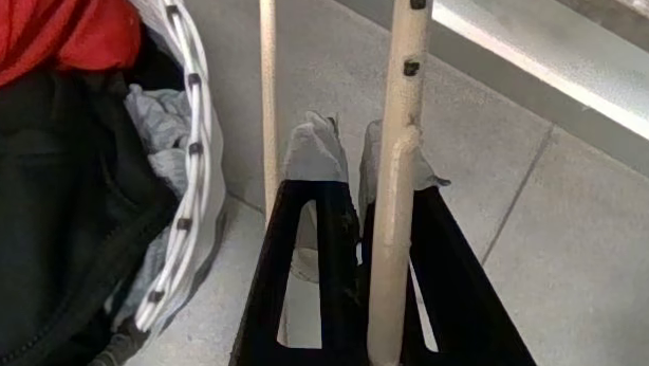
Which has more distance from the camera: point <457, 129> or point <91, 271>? point <457, 129>
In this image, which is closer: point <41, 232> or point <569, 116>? point <41, 232>
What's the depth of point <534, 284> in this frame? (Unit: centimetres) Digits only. 70.0
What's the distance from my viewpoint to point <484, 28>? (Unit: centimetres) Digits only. 63.9
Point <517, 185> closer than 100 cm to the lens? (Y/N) Y.
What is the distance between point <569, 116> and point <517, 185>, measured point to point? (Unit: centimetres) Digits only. 8.5
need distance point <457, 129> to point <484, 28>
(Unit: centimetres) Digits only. 11.1
